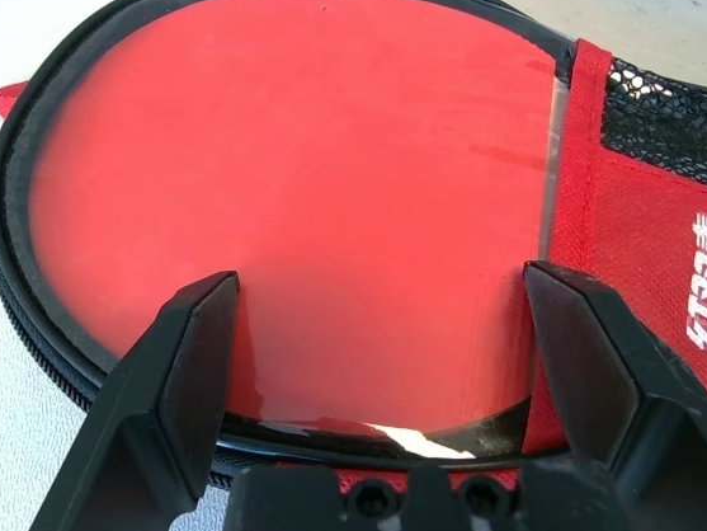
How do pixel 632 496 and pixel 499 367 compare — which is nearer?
pixel 632 496

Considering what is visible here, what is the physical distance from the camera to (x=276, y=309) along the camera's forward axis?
0.122 meters

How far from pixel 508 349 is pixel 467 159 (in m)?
0.058

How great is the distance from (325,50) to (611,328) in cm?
12.5

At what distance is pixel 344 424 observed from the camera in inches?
4.38

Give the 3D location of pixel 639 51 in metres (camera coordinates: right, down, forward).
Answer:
(0.111, -0.084, 0.196)

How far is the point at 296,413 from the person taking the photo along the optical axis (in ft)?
0.364

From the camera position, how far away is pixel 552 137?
0.510ft

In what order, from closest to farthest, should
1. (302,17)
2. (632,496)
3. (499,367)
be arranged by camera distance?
(632,496) < (499,367) < (302,17)

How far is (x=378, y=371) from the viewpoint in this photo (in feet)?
0.384

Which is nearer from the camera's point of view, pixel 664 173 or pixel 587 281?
pixel 587 281

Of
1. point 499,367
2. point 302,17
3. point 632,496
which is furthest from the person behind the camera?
point 302,17

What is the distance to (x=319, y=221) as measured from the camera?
13.4 centimetres

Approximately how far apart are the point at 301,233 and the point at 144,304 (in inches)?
1.67

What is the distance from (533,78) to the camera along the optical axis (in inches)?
6.59

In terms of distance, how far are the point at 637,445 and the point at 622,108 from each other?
12.4 cm

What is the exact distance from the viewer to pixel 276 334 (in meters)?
0.119

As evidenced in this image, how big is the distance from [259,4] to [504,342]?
0.458ft

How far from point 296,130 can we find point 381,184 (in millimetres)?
31

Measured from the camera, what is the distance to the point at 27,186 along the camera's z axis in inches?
5.18

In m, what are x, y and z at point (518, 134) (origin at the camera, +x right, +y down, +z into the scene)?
(0.051, -0.041, 0.155)

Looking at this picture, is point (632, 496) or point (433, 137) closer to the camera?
point (632, 496)

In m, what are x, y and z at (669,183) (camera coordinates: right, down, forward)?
(0.092, -0.024, 0.146)
